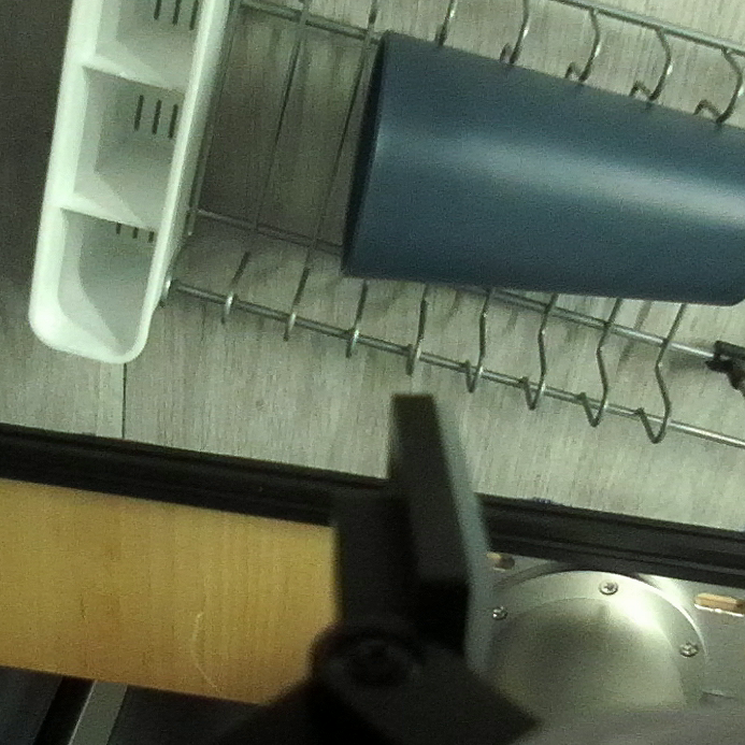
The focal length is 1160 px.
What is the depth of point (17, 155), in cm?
50.5
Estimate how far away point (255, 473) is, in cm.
56.4
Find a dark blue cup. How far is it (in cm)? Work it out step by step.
Location: (550, 186)
Edge pixels: (553, 292), (587, 87)
Span in the image = √((587 - 553)² + (292 - 87)²) = 208 px
Actual span ≈ 7.2 cm
Depth = focal length × actual span / span in the image = 1160 × 7.2 / 208 = 40.2 cm
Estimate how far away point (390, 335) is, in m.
0.525
